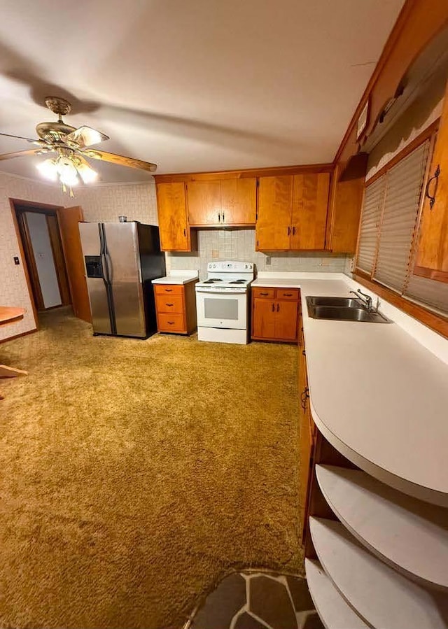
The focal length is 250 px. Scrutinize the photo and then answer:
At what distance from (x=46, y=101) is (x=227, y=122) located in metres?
1.26

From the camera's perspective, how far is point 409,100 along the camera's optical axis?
61.3 inches

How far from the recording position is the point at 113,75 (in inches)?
56.7

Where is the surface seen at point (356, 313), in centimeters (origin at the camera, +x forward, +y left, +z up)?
(206, -108, 1)

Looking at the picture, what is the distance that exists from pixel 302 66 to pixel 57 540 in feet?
9.02

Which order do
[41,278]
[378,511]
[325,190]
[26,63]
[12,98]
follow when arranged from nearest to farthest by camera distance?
1. [378,511]
2. [26,63]
3. [12,98]
4. [325,190]
5. [41,278]

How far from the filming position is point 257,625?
0.95m

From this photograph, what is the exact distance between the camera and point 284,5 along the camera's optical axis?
1.02 meters

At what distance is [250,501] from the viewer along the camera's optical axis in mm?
1396

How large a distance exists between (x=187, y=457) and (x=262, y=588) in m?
0.78

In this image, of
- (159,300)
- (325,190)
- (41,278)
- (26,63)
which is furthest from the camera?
(41,278)

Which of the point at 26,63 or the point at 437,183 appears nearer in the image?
the point at 437,183

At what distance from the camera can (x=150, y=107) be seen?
179cm

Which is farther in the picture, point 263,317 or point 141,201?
point 141,201

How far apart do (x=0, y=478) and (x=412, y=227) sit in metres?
3.00

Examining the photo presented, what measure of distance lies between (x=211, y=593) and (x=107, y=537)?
55 centimetres

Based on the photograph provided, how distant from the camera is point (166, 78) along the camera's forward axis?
58.1 inches

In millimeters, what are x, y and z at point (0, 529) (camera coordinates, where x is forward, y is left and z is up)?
(1280, 1129, -1085)

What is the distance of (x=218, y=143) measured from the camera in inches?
96.9

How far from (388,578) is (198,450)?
3.97ft

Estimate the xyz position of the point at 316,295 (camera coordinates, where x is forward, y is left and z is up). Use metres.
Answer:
(2.49, -0.90, 0.19)

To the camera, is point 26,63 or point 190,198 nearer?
point 26,63

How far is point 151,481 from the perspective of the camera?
4.99ft
